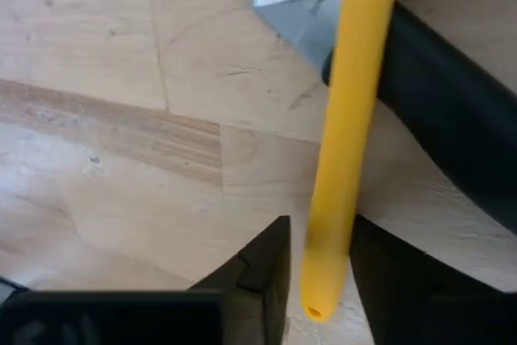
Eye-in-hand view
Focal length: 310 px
Query: If someone at the camera is told to take the leftmost of the two, which do they pick, the blade at x=303, y=19 or the black-handled knife at x=515, y=166?
Result: The blade.
Query: Would 'it's to the right of the blade at x=303, y=19' be a correct hint for locating the black-handled knife at x=515, y=166 in this photo?
Result: Yes.
Query: Discarding the one that sits lower in the picture, which of the black-handled knife at x=515, y=166 or the blade at x=303, y=19 is kept?
Result: The blade.
